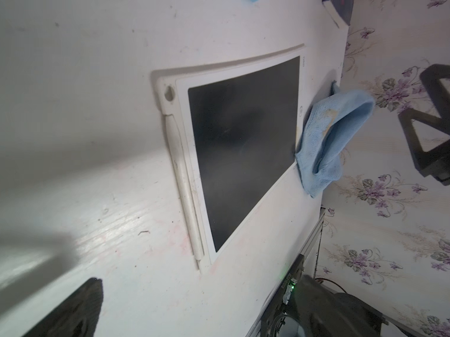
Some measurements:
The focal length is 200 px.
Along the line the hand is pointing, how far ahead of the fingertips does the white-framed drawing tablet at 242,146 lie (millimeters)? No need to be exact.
127

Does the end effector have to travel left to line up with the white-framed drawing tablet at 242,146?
no

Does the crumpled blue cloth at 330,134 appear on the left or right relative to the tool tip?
right

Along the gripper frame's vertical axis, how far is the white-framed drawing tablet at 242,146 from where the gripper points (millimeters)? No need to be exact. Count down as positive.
-21

